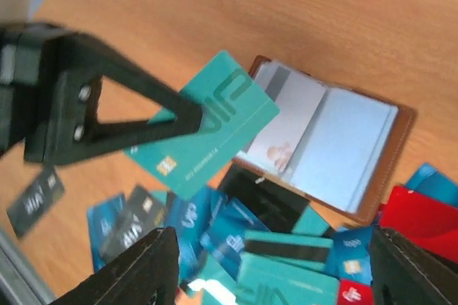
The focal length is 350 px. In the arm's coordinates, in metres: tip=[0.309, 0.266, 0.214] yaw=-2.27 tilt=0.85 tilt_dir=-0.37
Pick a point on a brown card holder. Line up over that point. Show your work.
Brown card holder: at (363, 216)
Going straight down, the gripper lands at: (361, 247)
Error right in the picture ≈ 0.003 m
Error up in the picture ≈ 0.022 m
Picture right, in the arm's axes = (cos(yaw), sin(yaw)) = (cos(-2.27), sin(-2.27)) = (-0.644, -0.765)
Picture up, in the arm's axes = (-sin(yaw), cos(yaw)) = (0.765, -0.644)
Move = error right × picture right + error up × picture up = 0.003 × (-0.644, -0.765) + 0.022 × (0.765, -0.644) = (0.015, -0.016) m
Goal = tip + move = (0.309, 0.266) + (0.015, -0.016) = (0.324, 0.250) m
Distance to move = √(0.015² + (-0.016)²) = 0.022 m
Lined up before moving (within 0.02 m)? 0.022 ≥ 0.02, so no
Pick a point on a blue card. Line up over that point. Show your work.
Blue card: at (427, 181)
Going straight down, the gripper lands at: (361, 247)
Error right in the picture ≈ 0.054 m
Error up in the picture ≈ 0.048 m
Picture right, in the arm's axes = (cos(yaw), sin(yaw)) = (cos(-2.27), sin(-2.27)) = (-0.644, -0.765)
Picture up, in the arm's axes = (-sin(yaw), cos(yaw)) = (0.765, -0.644)
Move = error right × picture right + error up × picture up = 0.054 × (-0.644, -0.765) + 0.048 × (0.765, -0.644) = (0.002, -0.072) m
Goal = tip + move = (0.309, 0.266) + (0.002, -0.072) = (0.311, 0.194) m
Distance to move = √(0.002² + (-0.072)²) = 0.072 m
Lined up before moving (within 0.02 m)? 0.072 ≥ 0.02, so no
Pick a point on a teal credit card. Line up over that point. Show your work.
Teal credit card: at (240, 109)
Going straight down, the gripper lands at: (361, 247)
Error right in the picture ≈ -0.053 m
Error up in the picture ≈ 0.081 m
Picture right, in the arm's axes = (cos(yaw), sin(yaw)) = (cos(-2.27), sin(-2.27)) = (-0.644, -0.765)
Picture up, in the arm's axes = (-sin(yaw), cos(yaw)) = (0.765, -0.644)
Move = error right × picture right + error up × picture up = -0.053 × (-0.644, -0.765) + 0.081 × (0.765, -0.644) = (0.096, -0.012) m
Goal = tip + move = (0.309, 0.266) + (0.096, -0.012) = (0.405, 0.254) m
Distance to move = √(0.096² + (-0.012)²) = 0.097 m
Lined up before moving (within 0.02 m)? 0.097 ≥ 0.02, so no
